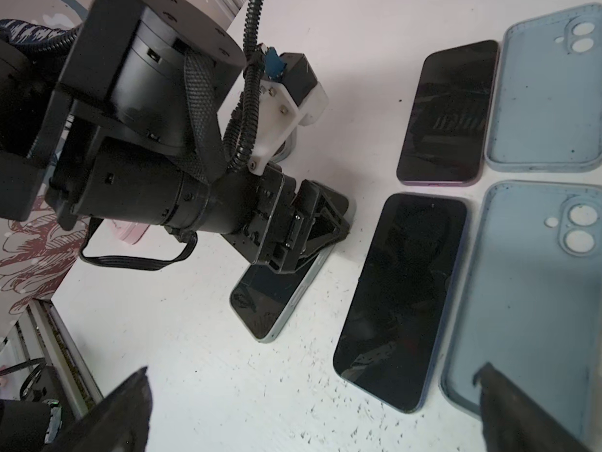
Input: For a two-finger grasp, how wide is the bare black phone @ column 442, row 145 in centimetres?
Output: About 7.1 cm.
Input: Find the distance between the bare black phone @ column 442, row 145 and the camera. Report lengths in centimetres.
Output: About 29.2 cm.
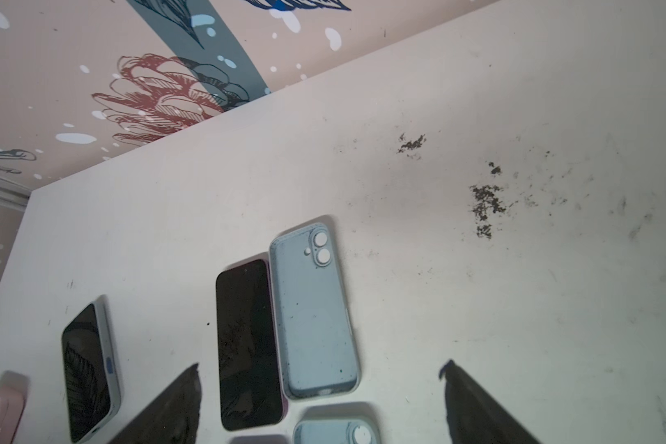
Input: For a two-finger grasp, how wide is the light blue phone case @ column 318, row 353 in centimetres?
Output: About 7.4 cm.
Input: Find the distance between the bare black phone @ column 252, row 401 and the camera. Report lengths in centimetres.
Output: About 26.3 cm.
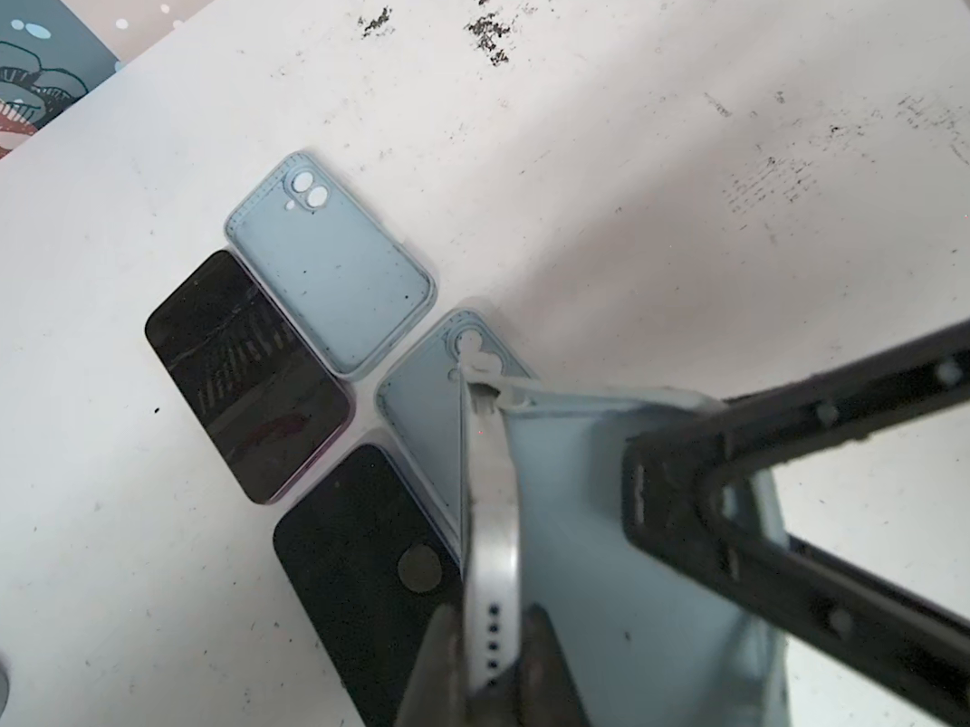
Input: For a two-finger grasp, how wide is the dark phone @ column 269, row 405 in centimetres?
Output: About 7.1 cm.
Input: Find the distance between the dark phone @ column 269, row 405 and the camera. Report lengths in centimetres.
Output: About 34.1 cm.
